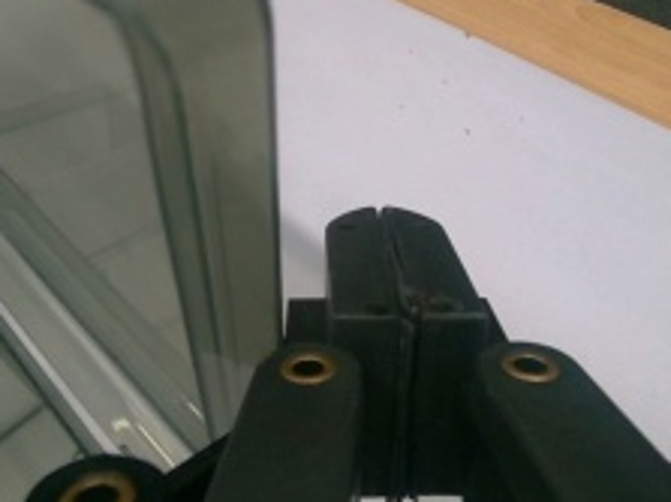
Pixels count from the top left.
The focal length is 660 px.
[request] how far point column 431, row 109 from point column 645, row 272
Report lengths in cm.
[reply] ~11.1 centimeters
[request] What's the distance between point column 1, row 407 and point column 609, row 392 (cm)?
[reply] ~18.2 centimeters
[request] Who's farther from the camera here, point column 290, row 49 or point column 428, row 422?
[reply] point column 290, row 49
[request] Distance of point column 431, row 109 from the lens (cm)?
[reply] ~28.6 centimeters
